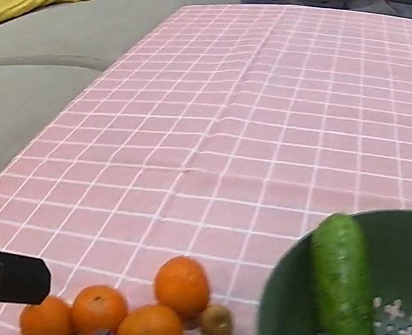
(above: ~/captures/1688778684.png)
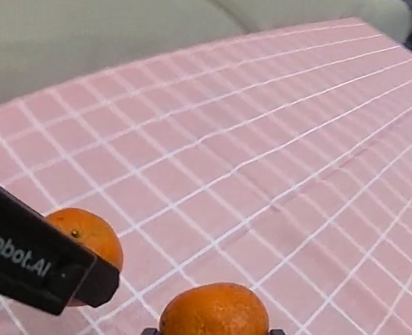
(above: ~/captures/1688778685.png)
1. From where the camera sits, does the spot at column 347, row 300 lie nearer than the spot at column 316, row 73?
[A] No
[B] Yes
B
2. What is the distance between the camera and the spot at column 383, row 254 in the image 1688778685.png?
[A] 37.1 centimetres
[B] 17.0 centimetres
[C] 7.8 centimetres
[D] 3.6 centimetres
A
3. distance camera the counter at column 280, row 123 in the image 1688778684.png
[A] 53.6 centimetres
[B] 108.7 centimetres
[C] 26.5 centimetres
A
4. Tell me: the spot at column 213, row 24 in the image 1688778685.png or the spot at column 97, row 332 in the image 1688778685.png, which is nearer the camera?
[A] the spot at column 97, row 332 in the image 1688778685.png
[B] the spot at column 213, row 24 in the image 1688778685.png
A
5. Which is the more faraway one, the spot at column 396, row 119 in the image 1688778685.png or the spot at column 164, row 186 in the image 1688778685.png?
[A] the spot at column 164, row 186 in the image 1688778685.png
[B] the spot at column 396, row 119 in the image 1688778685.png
B
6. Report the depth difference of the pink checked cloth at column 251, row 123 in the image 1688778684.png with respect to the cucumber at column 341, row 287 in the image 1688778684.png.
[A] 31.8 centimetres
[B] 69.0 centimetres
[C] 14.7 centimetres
A
